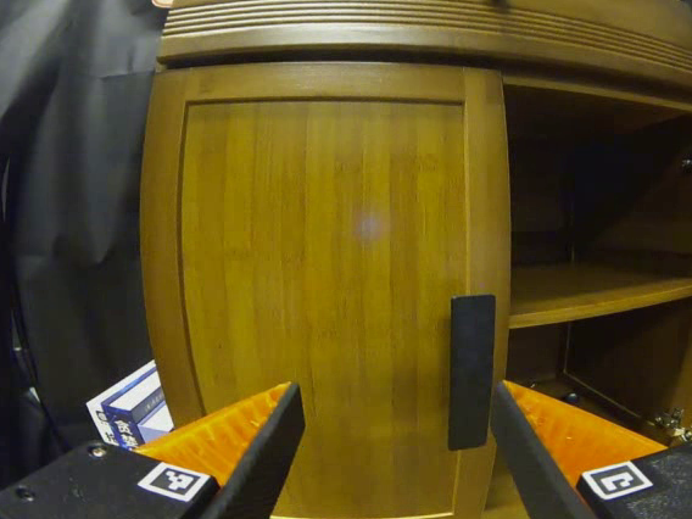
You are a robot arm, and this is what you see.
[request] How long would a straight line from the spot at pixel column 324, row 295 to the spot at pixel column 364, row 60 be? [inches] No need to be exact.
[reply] I'd say 8 in.
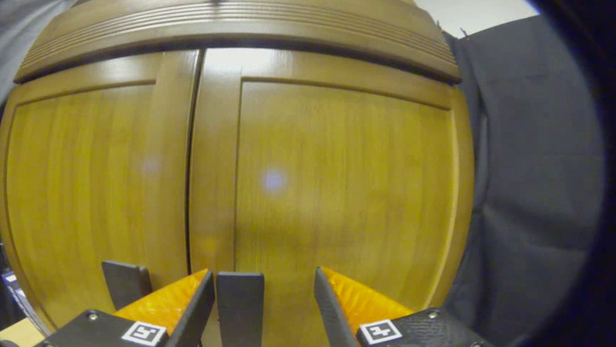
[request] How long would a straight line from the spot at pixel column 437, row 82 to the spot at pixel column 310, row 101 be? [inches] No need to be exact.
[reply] I'd say 6 in.
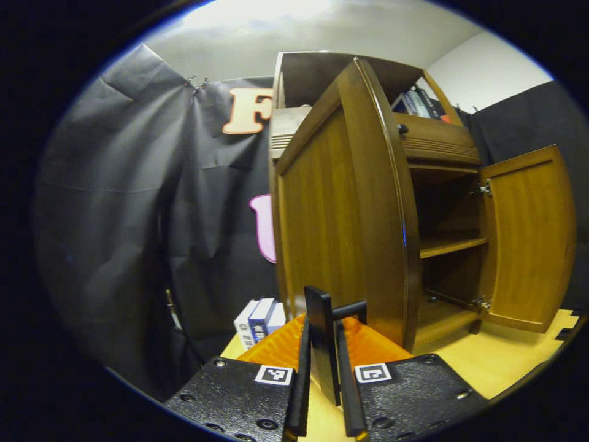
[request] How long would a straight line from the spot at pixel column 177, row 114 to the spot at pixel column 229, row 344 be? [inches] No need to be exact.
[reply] I'd say 39 in.
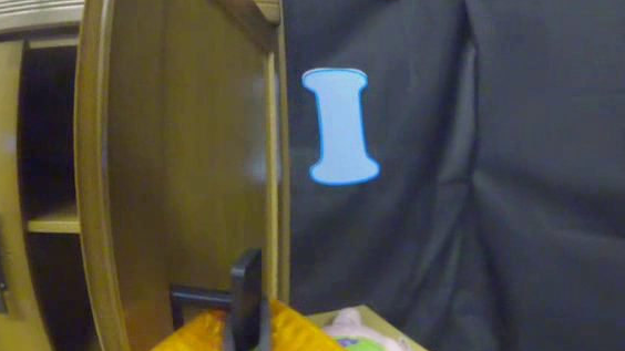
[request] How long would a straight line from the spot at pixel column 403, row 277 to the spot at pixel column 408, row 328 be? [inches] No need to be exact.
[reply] I'd say 8 in.
